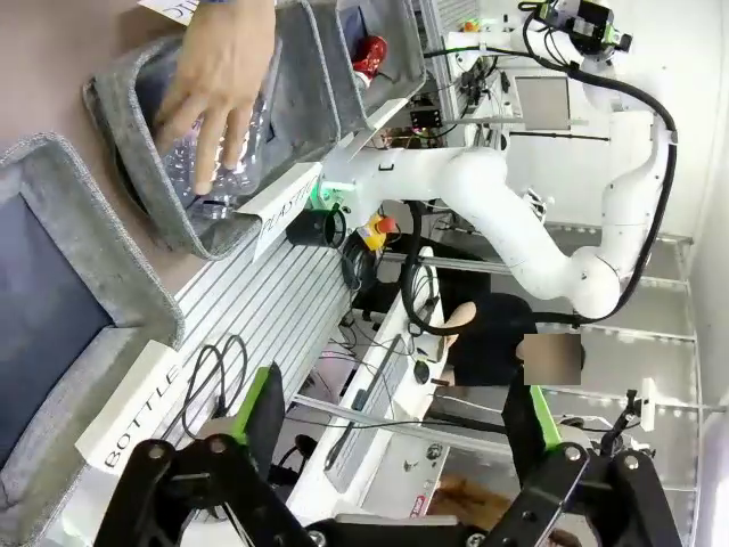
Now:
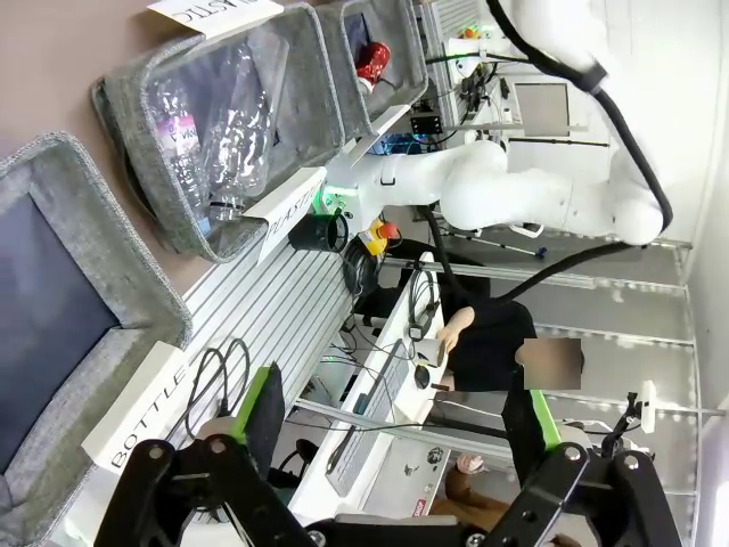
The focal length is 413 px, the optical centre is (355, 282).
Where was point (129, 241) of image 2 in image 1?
[119, 240]
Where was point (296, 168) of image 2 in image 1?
[292, 163]
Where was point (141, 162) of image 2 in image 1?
[132, 160]
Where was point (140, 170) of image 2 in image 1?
[132, 168]
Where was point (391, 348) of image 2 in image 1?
[390, 343]
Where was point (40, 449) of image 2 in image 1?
[35, 448]
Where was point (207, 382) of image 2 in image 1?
[204, 379]
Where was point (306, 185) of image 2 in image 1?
[301, 181]
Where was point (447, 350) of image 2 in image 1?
[446, 345]
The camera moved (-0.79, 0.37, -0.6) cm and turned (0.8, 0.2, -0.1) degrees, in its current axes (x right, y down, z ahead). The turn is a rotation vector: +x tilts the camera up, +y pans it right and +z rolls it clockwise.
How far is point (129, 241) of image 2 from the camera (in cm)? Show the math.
Match in image 1: (119, 240)
Lens distortion: too large to triangulate
Depth by eye ≈ 34.1 cm
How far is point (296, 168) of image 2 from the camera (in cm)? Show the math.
Match in image 1: (292, 163)
Lens distortion: small
With the camera's turn undone = (292, 163) rotated by (-0.8, -0.2, 0.1) degrees = (291, 169)
Shift in x = 291 − 296 = -5 px, too small to triangulate
Depth by eye ≈ 60.8 cm
